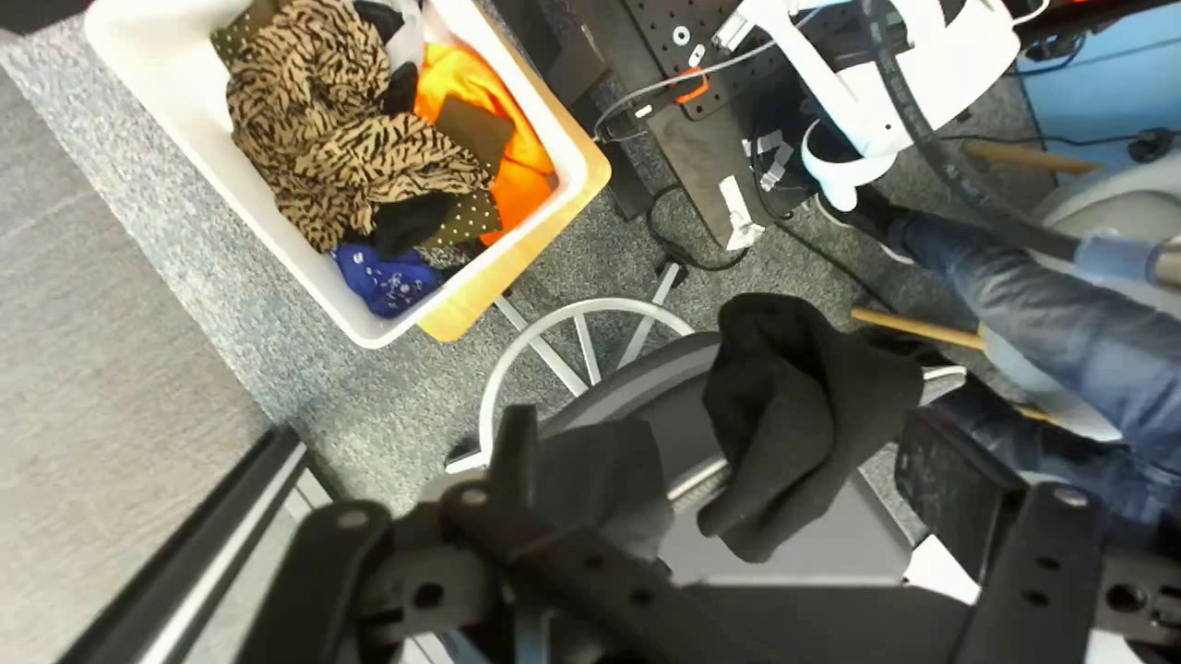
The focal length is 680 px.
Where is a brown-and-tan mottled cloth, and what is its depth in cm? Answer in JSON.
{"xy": [342, 158], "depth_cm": 71.5}
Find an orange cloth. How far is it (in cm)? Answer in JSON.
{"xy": [457, 75], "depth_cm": 72.6}
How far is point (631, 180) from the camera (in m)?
1.512
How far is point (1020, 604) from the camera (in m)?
0.083
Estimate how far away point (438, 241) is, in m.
0.731
